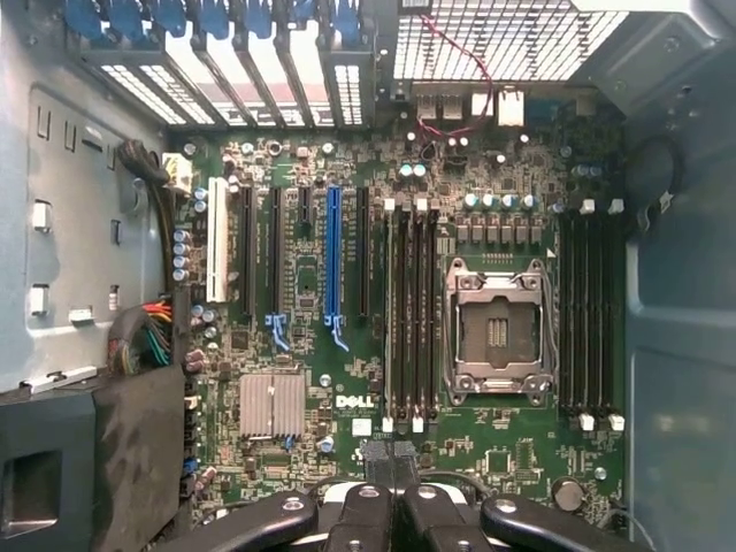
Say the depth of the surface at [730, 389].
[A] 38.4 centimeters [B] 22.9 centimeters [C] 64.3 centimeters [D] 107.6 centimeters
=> [B]
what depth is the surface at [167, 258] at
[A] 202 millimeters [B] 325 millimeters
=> [B]
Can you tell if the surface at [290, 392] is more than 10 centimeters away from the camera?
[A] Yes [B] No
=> [A]
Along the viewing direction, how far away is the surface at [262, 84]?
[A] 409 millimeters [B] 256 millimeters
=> [B]
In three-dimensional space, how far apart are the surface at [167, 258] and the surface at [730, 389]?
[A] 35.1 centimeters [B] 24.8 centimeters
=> [A]
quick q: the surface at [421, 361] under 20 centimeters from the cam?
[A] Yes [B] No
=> [B]
